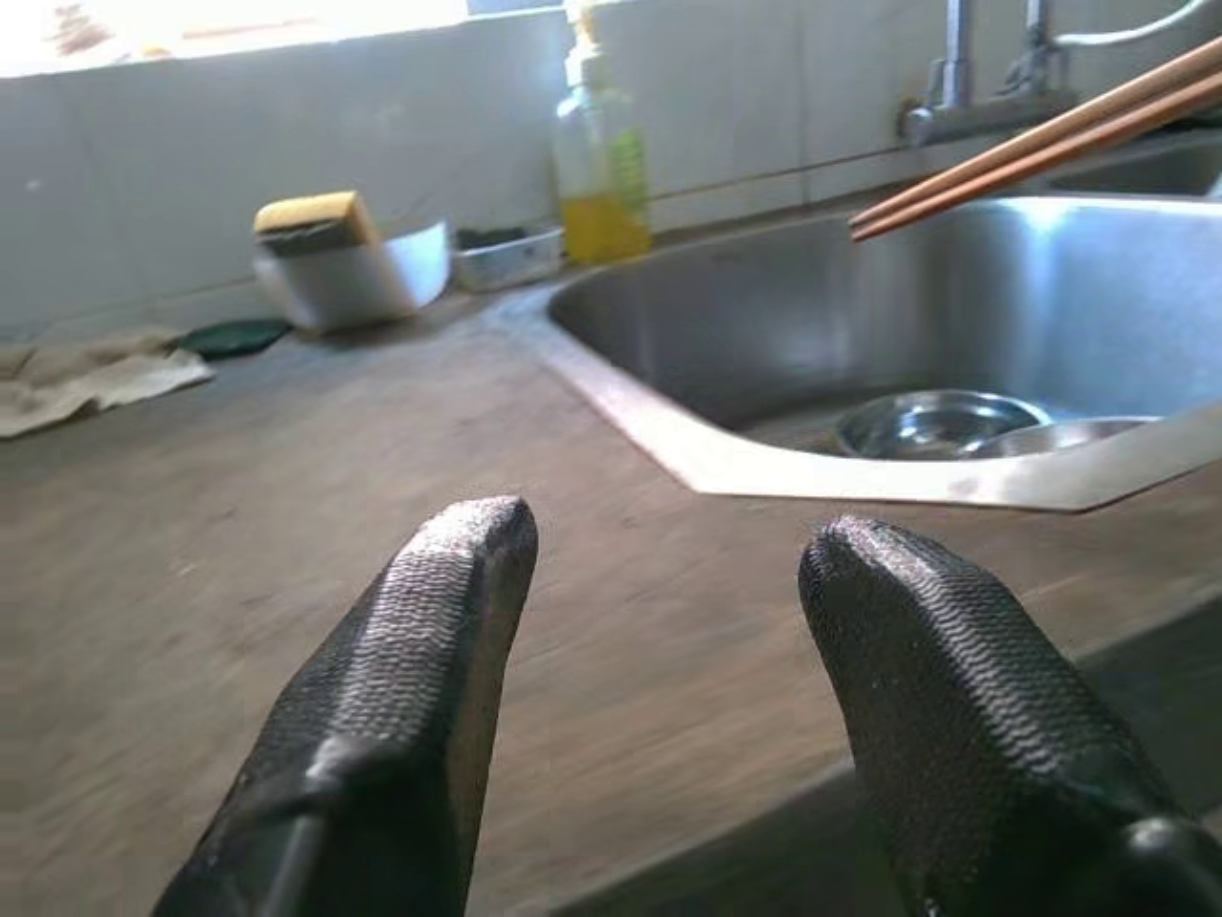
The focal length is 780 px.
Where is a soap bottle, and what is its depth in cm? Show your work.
Pixel: (596, 144)
Endpoints: (553, 135), (637, 126)
Size in the image = sqrt((637 - 553)^2 + (135 - 126)^2) = 84 px
Real size ≈ 6.4 cm
Depth = focal length * real size / size in the image = 780 * 6.4 / 84 = 59.4 cm
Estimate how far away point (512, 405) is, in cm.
34.0
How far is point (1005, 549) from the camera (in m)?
0.182
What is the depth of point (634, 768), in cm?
14.0
